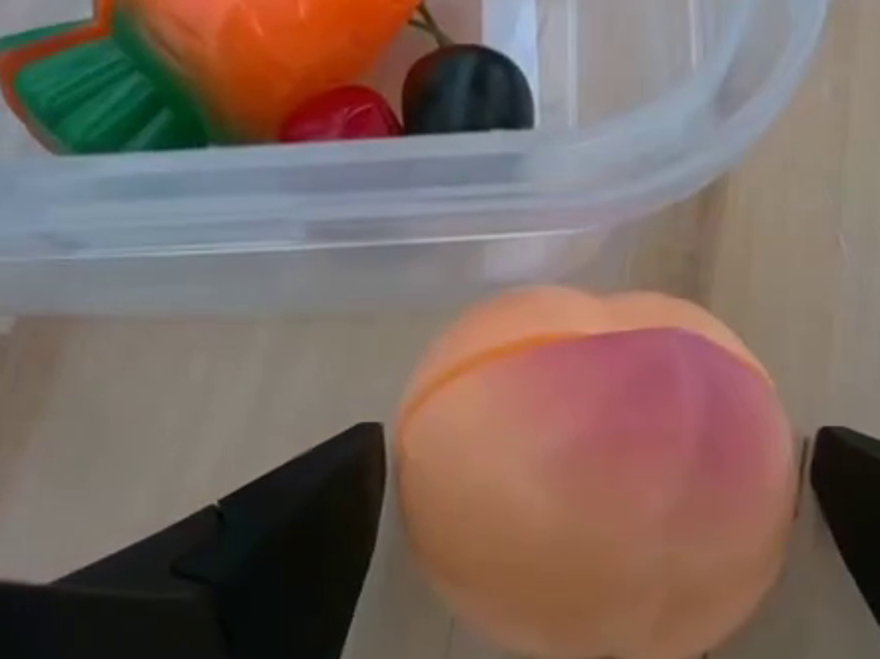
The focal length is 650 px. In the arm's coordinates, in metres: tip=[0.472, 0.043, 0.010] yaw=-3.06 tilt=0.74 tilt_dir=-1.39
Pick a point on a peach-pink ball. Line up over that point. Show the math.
Peach-pink ball: pixel (592, 486)
Going straight down, the gripper lands at: (596, 454)
Gap right in the picture ~ -0.001 m
Gap up in the picture ~ -0.010 m
Picture right, in the arm's axes = (cos(yaw), sin(yaw)) = (cos(-3.06), sin(-3.06)) = (-0.997, -0.082)
Picture up, in the arm's axes = (-sin(yaw), cos(yaw)) = (0.082, -0.997)
Move = gap right * picture right + gap up * picture up = -0.001 * (-0.997, -0.082) + (-0.010) * (0.082, -0.997) = (0.000, 0.010) m
New position = tip + move = (0.472, 0.043) + (0.000, 0.010) = (0.472, 0.053) m
Length of the move = sqrt(0.000**2 + 0.010**2) = 0.010 m
Lined up already (within 0.02 m)? 0.010 < 0.02, so yes
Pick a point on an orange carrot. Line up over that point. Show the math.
Orange carrot: pixel (257, 38)
Going straight down, the gripper lands at: (596, 454)
Gap right in the picture ~ -0.053 m
Gap up in the picture ~ 0.063 m
Picture right, in the arm's axes = (cos(yaw), sin(yaw)) = (cos(-3.06), sin(-3.06)) = (-0.997, -0.082)
Picture up, in the arm's axes = (-sin(yaw), cos(yaw)) = (0.082, -0.997)
Move = gap right * picture right + gap up * picture up = -0.053 * (-0.997, -0.082) + 0.063 * (0.082, -0.997) = (0.058, -0.058) m
New position = tip + move = (0.472, 0.043) + (0.058, -0.058) = (0.530, -0.015) m
Length of the move = sqrt(0.058**2 + (-0.058)**2) = 0.082 m
Lined up already (within 0.02 m)? 0.082 >= 0.02, so no
